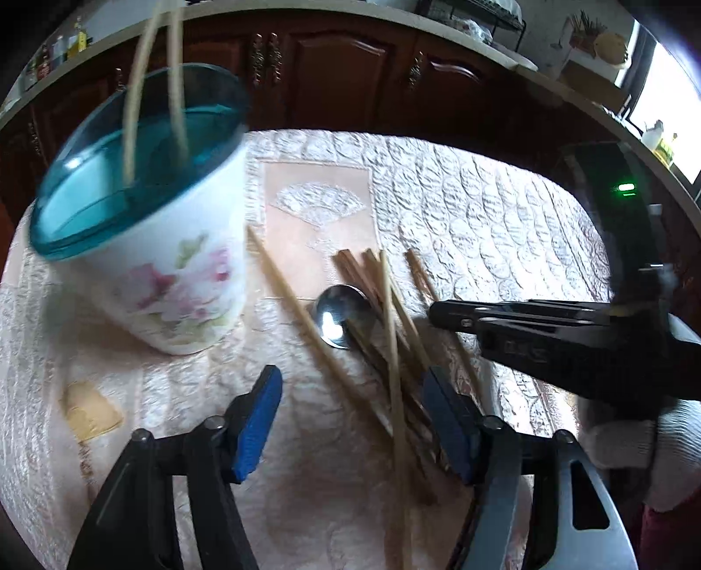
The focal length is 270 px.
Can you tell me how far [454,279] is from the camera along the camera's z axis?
221 mm

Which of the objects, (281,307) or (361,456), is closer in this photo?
(361,456)

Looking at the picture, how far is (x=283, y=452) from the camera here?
5.09 inches

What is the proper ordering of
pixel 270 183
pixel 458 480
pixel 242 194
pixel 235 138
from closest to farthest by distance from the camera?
1. pixel 235 138
2. pixel 242 194
3. pixel 458 480
4. pixel 270 183

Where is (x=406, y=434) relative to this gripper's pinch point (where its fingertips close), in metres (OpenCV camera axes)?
(0.034, 0.046, 0.016)

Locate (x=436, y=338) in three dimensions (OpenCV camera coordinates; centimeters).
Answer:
(6.2, 2.7, 18.6)

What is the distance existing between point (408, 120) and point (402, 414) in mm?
888

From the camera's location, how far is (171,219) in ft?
0.230

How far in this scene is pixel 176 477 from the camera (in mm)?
105

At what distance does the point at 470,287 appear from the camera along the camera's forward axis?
8.57 inches

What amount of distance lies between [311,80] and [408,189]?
607mm

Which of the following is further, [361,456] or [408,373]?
[408,373]

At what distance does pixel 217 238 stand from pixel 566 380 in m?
0.146

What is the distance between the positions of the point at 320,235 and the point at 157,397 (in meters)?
0.171

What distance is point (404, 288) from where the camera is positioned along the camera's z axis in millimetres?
206

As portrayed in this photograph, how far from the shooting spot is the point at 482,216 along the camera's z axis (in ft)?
0.857

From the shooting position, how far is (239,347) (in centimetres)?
15.9

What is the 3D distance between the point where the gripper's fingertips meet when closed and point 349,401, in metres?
0.033

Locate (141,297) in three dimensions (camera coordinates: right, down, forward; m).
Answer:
(-0.083, -0.002, 0.084)

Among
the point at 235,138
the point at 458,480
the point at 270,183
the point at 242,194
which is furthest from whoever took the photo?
the point at 270,183

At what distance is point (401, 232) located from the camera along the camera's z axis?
0.234 m

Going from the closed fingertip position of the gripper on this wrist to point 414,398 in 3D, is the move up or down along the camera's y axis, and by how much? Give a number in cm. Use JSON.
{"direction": "down", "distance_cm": 2.6}

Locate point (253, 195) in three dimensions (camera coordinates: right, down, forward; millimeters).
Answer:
(-84, -92, 211)

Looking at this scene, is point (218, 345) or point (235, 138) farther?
point (218, 345)

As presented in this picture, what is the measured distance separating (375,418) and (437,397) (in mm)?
66

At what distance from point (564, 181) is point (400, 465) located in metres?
0.851

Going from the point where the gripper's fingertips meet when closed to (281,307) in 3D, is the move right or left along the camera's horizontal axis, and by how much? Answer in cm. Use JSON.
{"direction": "left", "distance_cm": 4.6}
